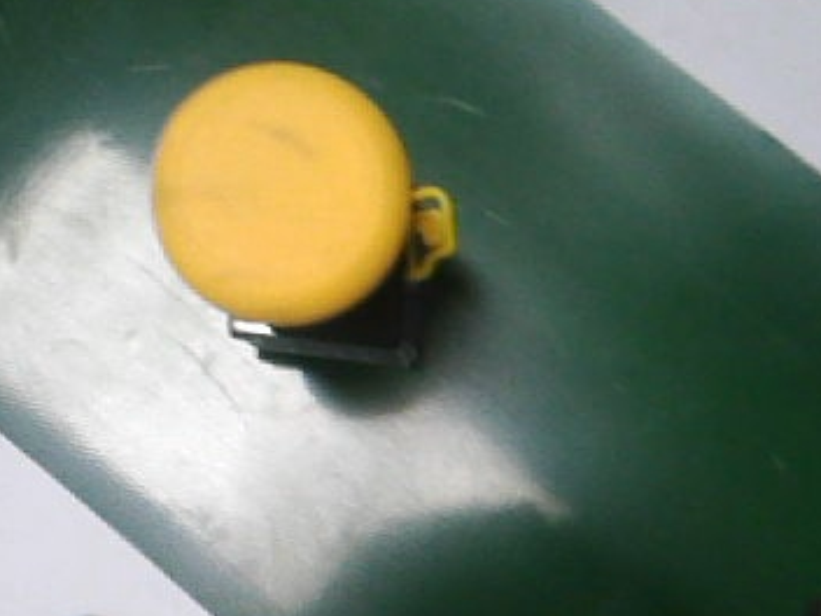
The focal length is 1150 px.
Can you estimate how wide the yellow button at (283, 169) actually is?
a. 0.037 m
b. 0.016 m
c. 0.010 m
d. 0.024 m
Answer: a.
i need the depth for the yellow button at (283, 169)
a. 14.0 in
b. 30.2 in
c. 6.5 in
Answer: c.
